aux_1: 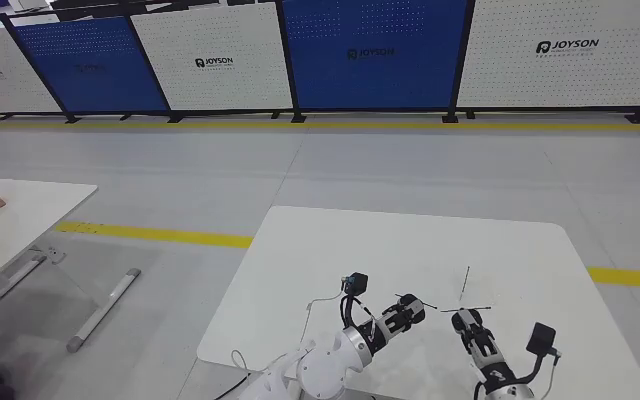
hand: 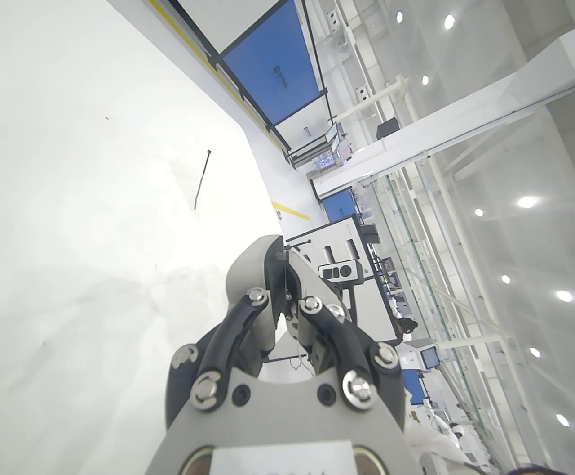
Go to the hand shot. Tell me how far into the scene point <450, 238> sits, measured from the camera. about 3.85 m
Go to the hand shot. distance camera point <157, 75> about 0.32 m
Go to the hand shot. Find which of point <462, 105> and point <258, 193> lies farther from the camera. point <462, 105>
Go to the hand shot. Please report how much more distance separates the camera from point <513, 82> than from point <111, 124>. about 2.07 m
